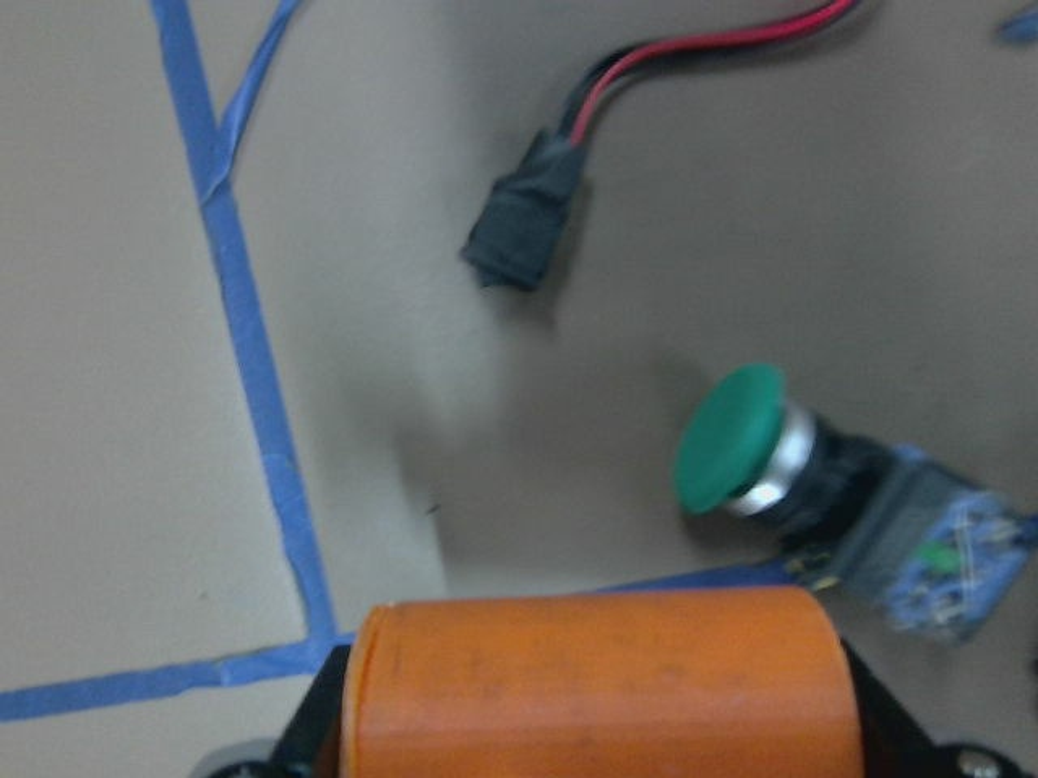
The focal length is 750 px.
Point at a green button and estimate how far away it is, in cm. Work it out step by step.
Position in the image: (730, 438)
Edges: (693, 512), (767, 365)
Span in pixels = sqrt((767 - 693)^2 + (512 - 365)^2) = 165 px
Physical span ≈ 3.9 cm
Distance = focal length * physical span / span in pixels = 750 * 3.9 / 165 = 17.7 cm
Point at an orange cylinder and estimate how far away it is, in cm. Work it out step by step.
Position in the image: (725, 681)
Edges: (346, 683), (850, 683)
Span in pixels = 850 - 346 = 504 px
Physical span ≈ 7.6 cm
Distance = focal length * physical span / span in pixels = 750 * 7.6 / 504 = 11.3 cm
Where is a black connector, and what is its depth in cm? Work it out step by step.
Position in the image: (513, 239)
Edges: (492, 284), (563, 138)
Span in pixels = sqrt((563 - 492)^2 + (284 - 138)^2) = 162 px
Physical span ≈ 3.8 cm
Distance = focal length * physical span / span in pixels = 750 * 3.8 / 162 = 17.6 cm
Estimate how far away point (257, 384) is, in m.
0.204
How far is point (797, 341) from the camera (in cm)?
19.7
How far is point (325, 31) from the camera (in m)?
0.188
